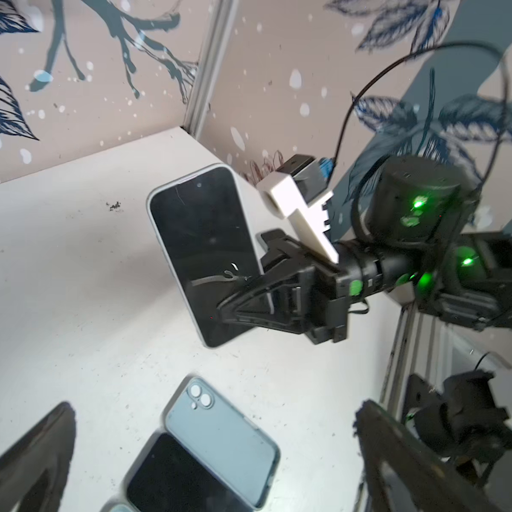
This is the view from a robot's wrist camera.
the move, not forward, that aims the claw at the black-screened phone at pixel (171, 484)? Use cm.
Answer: left 4.5; down 27.4
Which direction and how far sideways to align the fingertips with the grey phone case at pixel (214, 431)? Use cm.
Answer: right 0.3
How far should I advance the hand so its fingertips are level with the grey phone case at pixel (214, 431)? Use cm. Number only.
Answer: 17.5
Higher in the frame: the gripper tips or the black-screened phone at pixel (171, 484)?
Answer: The gripper tips.
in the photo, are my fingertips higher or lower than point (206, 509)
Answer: Higher.
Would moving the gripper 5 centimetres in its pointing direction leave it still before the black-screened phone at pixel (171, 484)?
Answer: Yes.
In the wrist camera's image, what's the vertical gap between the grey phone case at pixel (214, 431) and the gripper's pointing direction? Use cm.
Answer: down 27.7
